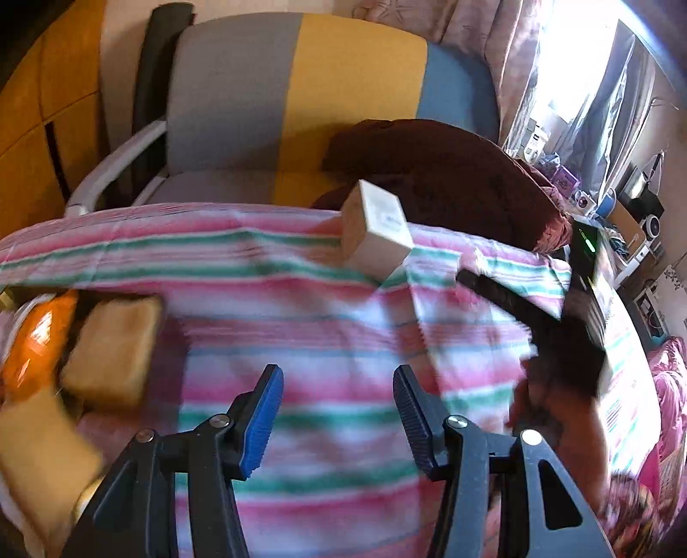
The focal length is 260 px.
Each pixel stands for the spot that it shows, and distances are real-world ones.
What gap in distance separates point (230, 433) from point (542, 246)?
25.72 inches

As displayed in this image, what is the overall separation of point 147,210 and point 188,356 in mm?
221

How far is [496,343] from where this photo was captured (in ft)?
0.78

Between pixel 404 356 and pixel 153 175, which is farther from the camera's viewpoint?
pixel 153 175

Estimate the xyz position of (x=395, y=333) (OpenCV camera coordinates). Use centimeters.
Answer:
(5.0, 3.0, 22.5)

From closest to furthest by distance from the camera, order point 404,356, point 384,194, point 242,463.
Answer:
point 242,463, point 404,356, point 384,194

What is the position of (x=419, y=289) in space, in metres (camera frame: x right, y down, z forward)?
(0.081, -0.010, 0.254)

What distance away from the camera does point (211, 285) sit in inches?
8.35

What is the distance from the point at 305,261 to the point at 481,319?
0.19m

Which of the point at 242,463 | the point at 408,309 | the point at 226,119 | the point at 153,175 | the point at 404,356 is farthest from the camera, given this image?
the point at 153,175

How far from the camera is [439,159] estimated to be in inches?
19.99

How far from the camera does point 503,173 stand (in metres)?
0.43

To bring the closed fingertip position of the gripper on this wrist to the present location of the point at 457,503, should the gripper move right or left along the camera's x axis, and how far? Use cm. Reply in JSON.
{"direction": "right", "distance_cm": 2.7}

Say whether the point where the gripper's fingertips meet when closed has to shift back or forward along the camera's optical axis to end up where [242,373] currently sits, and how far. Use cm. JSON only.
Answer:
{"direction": "forward", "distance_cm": 4.2}

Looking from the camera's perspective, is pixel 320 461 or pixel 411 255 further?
pixel 411 255

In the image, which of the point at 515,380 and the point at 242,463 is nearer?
the point at 242,463

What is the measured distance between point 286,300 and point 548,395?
21.5 cm

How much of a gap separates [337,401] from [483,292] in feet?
0.43

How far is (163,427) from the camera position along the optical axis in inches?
5.38

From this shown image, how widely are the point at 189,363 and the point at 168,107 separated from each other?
80.7 cm

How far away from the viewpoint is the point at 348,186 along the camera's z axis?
659mm

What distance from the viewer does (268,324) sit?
200mm

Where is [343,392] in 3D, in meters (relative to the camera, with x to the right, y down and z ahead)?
(0.004, 0.065, 0.178)

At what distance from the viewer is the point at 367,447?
155 millimetres

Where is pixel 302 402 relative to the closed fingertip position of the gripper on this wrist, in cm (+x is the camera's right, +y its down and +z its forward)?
(-2.3, 3.5, 3.6)

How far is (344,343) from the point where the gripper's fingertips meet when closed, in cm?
7.1

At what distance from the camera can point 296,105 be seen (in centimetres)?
57.9
